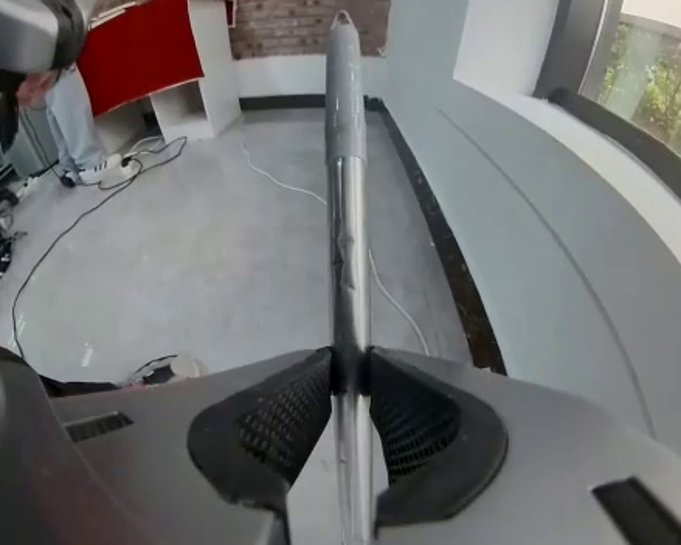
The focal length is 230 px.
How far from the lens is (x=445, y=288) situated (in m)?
0.511

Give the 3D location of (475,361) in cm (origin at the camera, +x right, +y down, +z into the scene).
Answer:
(25.1, 17.3, 40.1)

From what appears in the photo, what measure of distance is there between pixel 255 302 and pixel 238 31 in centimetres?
165.4

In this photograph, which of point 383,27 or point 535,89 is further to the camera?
point 383,27

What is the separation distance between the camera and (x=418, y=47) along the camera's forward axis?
1.833ft

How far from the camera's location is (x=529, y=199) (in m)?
0.256

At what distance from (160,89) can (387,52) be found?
1239mm

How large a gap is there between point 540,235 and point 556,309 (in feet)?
0.318

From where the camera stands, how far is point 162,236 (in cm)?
61.3

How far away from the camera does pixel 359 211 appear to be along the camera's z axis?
0.369 ft

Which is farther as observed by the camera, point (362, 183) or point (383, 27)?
point (383, 27)

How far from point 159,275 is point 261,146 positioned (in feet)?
2.420

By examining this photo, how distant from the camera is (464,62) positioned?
362mm

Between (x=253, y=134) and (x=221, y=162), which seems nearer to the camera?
(x=221, y=162)

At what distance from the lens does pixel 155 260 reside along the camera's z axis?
55.9 centimetres

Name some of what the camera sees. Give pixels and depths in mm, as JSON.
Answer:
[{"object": "broom", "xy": [346, 157], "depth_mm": 110}]

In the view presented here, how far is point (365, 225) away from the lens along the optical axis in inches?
4.49

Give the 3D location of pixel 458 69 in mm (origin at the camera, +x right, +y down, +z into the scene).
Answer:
(265, -452, 376)
